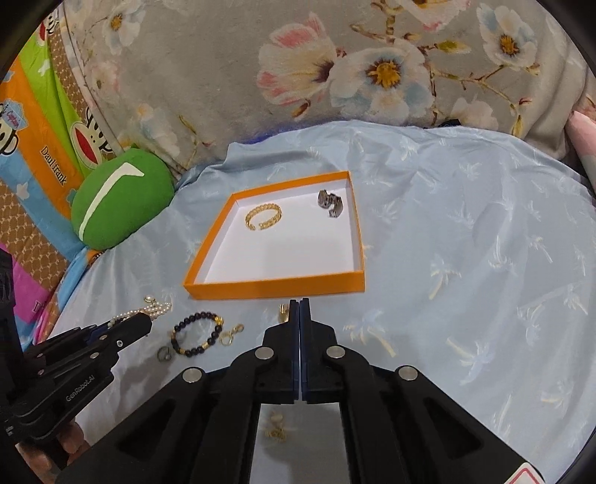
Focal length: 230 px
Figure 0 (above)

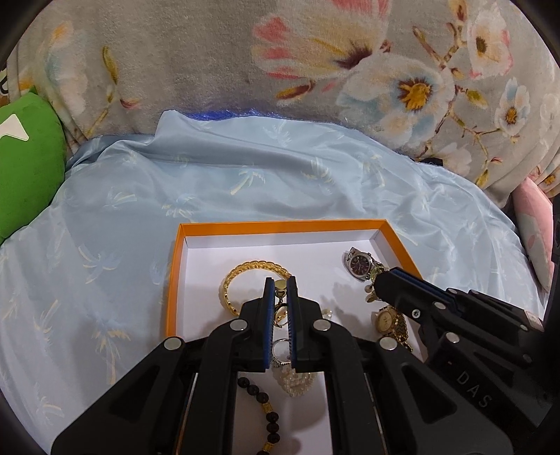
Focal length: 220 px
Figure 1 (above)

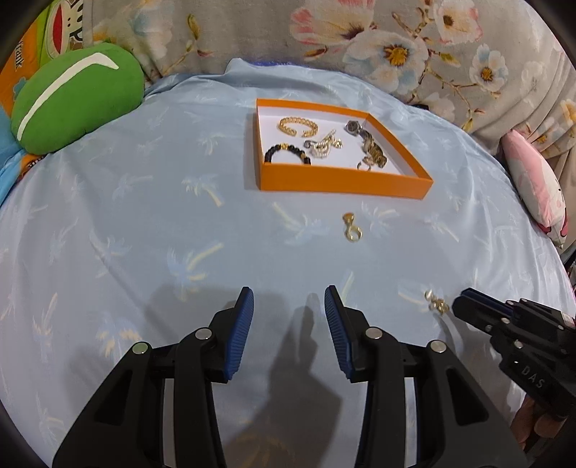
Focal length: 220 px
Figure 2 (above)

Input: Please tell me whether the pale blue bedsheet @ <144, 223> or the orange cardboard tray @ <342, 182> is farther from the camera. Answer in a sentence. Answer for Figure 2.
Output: Depth comparison of the pale blue bedsheet @ <144, 223> and the orange cardboard tray @ <342, 182>: the farther is the orange cardboard tray.
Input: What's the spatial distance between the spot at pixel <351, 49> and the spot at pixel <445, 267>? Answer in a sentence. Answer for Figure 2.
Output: Between the spot at pixel <351, 49> and the spot at pixel <445, 267>, the distance is 49.9 centimeters.
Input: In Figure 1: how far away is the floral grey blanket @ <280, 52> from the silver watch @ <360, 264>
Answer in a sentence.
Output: The distance of the silver watch @ <360, 264> from the floral grey blanket @ <280, 52> is about 27.5 centimeters.
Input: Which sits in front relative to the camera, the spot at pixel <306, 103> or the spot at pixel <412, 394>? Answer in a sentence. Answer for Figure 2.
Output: Of the spot at pixel <306, 103> and the spot at pixel <412, 394>, the shallower in depth is the spot at pixel <412, 394>.
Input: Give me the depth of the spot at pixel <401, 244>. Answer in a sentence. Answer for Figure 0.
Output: In camera coordinates, the spot at pixel <401, 244> has a depth of 24.6 centimeters.
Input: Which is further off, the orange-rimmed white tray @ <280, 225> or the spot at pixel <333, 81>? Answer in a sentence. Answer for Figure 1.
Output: Between the spot at pixel <333, 81> and the orange-rimmed white tray @ <280, 225>, the one that lies farther from the camera is the spot at pixel <333, 81>.
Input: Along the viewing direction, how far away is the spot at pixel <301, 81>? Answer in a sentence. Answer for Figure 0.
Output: The distance between the lens and the spot at pixel <301, 81> is 37.4 centimeters.
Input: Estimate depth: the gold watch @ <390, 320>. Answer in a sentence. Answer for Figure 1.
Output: From the look of it, the gold watch @ <390, 320> is 14.9 centimeters from the camera.
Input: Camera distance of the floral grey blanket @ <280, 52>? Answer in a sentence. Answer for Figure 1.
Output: The estimated depth of the floral grey blanket @ <280, 52> from the camera is 21.4 centimeters.
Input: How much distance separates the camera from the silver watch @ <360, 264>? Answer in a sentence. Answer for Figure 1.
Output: The camera sees the silver watch @ <360, 264> at a depth of 18.9 centimeters.
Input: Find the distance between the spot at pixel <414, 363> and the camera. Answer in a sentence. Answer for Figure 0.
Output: Along the camera's viewing axis, the spot at pixel <414, 363> is 15.3 centimeters out.
